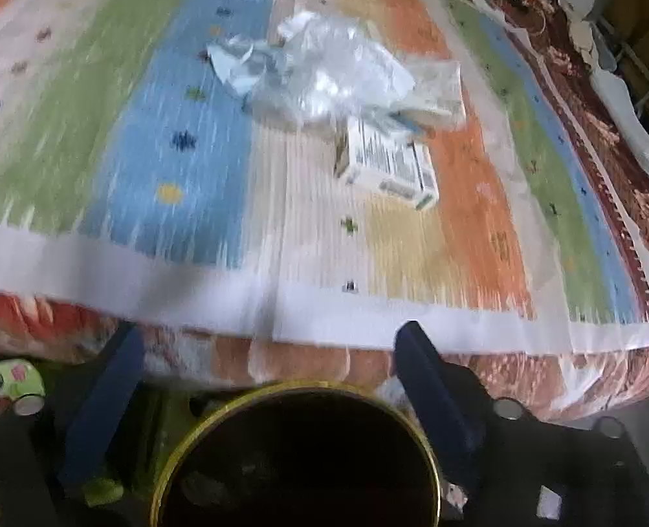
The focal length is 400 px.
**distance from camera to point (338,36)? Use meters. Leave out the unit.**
0.301

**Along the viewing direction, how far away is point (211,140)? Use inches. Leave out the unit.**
12.5

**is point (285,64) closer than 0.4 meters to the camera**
Yes.

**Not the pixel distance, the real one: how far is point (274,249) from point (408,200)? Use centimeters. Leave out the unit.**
14.8

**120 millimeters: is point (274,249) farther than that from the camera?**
Yes.

